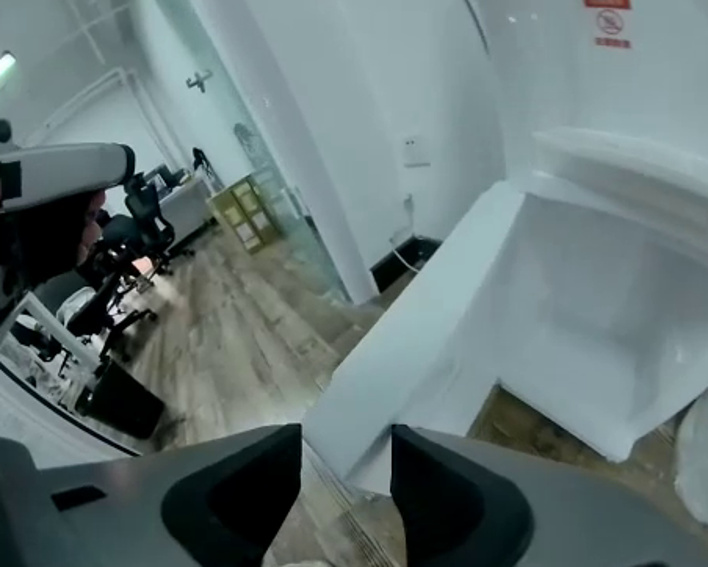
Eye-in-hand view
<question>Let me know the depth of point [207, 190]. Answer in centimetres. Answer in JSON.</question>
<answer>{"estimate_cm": 275.9}</answer>
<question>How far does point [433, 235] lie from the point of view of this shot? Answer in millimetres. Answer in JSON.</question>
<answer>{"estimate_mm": 759}</answer>
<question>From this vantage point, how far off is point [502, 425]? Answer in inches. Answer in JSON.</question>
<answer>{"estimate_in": 14.4}</answer>
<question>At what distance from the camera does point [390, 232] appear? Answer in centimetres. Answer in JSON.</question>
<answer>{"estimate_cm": 77.4}</answer>
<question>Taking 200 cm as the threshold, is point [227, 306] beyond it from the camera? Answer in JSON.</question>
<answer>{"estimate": false}</answer>
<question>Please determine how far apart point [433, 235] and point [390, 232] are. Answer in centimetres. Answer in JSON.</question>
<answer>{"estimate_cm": 13.9}</answer>
